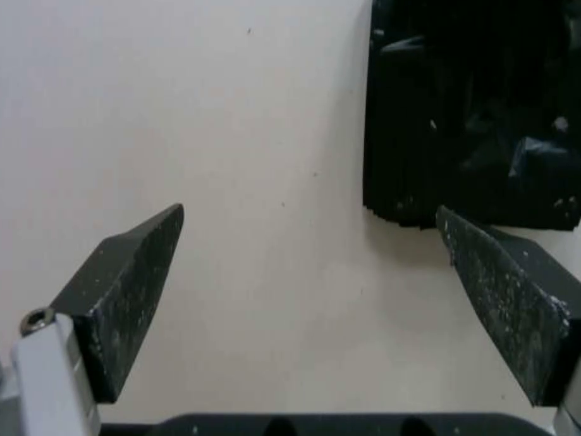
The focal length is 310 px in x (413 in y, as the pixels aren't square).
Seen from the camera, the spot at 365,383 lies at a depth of 0.642m.
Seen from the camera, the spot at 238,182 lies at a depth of 0.574m.
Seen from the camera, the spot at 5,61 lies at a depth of 0.561m.
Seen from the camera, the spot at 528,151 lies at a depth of 0.455m.
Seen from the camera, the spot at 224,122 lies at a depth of 0.553m.
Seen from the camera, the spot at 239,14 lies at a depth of 0.515m.
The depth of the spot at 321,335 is 0.627m.
